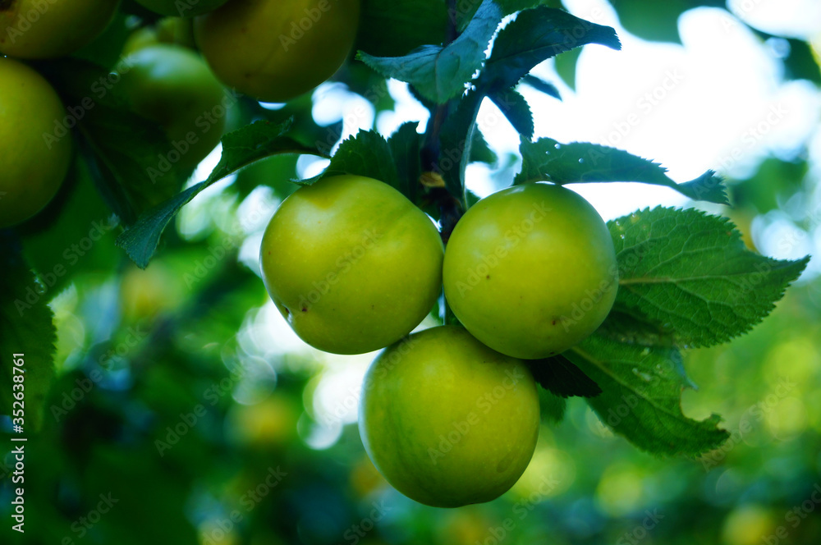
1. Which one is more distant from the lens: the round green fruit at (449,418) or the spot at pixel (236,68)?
The spot at pixel (236,68)
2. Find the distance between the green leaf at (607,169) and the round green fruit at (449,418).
6.2 centimetres
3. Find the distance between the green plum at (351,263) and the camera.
18.2 centimetres
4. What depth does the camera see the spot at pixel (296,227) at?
18.4 centimetres
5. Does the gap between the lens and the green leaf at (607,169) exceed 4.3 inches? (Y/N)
Y
